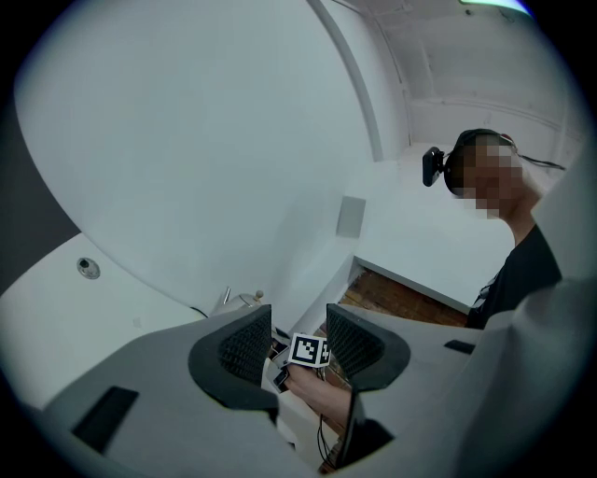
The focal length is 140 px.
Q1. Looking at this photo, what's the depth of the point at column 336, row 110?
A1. 56.5 centimeters.

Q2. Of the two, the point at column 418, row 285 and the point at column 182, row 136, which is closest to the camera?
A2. The point at column 182, row 136.

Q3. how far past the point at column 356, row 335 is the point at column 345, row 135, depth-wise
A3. 58.3 centimeters.

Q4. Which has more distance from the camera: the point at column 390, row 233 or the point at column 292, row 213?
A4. The point at column 390, row 233.

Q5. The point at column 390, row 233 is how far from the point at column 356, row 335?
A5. 80.0 centimeters.

